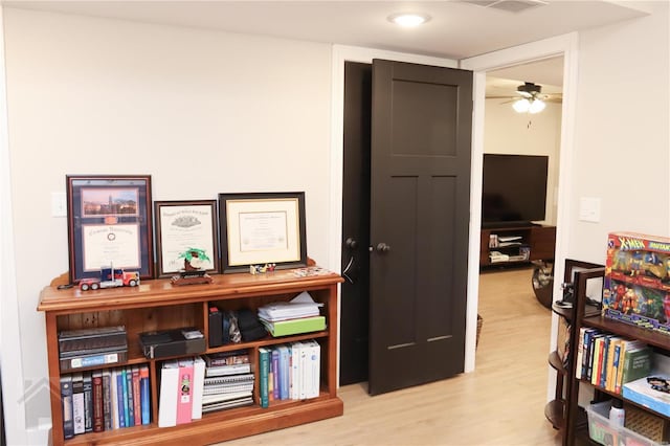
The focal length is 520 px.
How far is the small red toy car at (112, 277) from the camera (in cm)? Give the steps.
Edge pixels: (78, 282), (140, 277)
Actual size ≈ 30.1 cm
Size in pixels = √((140 - 78)² + (282 - 277)²) = 62 px
Distance from the camera = focal length · actual size / size in pixels = 520 · 30.1 / 62 = 252.5 cm
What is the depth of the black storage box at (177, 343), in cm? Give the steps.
Edge pixels: (139, 346), (206, 339)
Actual size ≈ 32.4 cm
Size in pixels = √((206 - 139)² + (346 - 339)²) = 67 px
Distance from the camera = focal length · actual size / size in pixels = 520 · 32.4 / 67 = 251.5 cm
